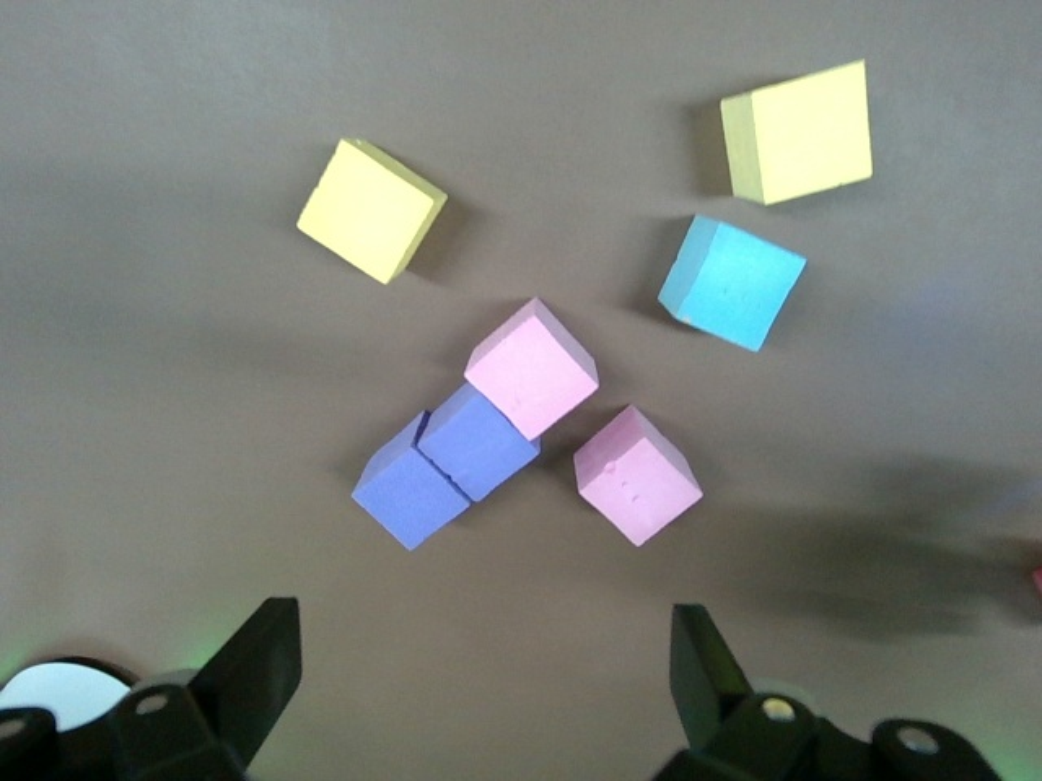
Which way would a fan aimed from the yellow cube at <793, 134> at the small pink block at <635, 475> push the air, right or left as seen by the camera?
left
If the small pink block at <635, 475> is dragged toward the yellow cube at <793, 134>, which side of the small pink block at <635, 475> leads, left or right?
right
